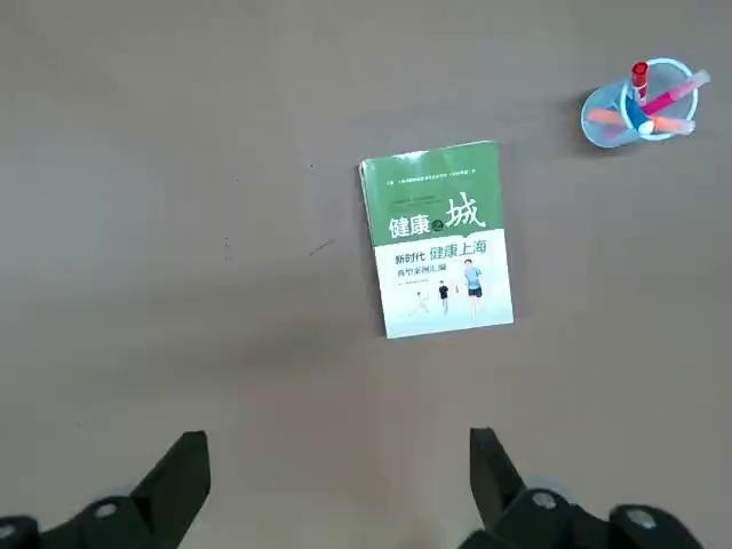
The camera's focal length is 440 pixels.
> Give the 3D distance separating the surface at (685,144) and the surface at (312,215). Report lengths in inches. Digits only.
20.7
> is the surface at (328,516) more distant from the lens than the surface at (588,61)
Yes.
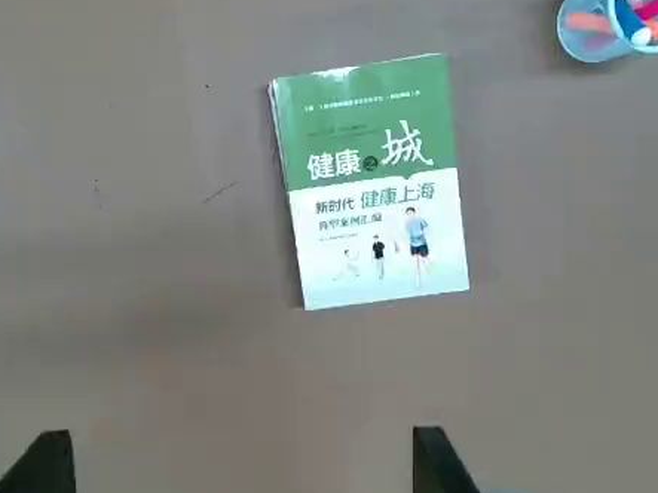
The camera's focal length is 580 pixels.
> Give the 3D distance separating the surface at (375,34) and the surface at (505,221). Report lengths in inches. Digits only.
9.8
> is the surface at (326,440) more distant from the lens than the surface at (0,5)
Yes.
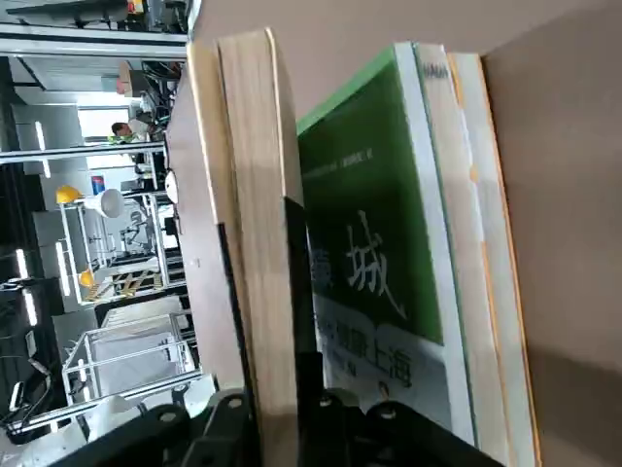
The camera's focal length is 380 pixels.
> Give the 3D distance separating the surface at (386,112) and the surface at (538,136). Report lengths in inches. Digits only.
2.2
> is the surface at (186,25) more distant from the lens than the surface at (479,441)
Yes.
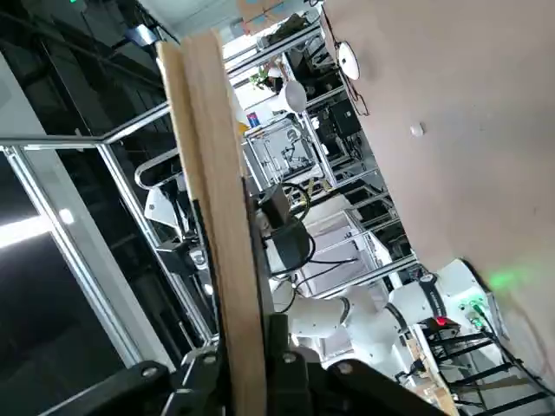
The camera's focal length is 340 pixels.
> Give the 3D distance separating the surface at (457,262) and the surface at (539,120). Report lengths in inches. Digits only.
24.6
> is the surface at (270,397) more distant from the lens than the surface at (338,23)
No.
